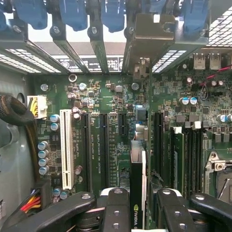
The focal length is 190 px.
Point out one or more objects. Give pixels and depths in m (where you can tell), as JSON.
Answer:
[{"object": "gpu", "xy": [138, 181]}, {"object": "green motherboard", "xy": [115, 97], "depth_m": 0.216}]

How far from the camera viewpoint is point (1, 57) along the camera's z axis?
0.139 m

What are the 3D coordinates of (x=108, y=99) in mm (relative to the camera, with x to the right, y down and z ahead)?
(-8, -19, 216)

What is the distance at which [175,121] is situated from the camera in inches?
8.46

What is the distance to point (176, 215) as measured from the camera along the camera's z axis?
0.081 metres

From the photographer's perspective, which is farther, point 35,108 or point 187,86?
point 187,86

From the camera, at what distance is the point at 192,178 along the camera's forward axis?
0.711 feet

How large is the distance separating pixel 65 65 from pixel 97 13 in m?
0.089

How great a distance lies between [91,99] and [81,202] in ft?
0.453

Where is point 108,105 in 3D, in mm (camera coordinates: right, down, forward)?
(-9, -12, 216)

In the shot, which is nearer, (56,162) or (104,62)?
(104,62)

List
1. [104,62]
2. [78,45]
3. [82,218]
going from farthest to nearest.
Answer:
[78,45]
[104,62]
[82,218]

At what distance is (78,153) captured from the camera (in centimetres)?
21.8

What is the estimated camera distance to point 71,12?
93mm

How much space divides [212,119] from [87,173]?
6.25 inches

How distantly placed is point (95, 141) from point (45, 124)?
0.058m

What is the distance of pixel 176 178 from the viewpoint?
0.200 metres

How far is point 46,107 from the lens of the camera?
210mm
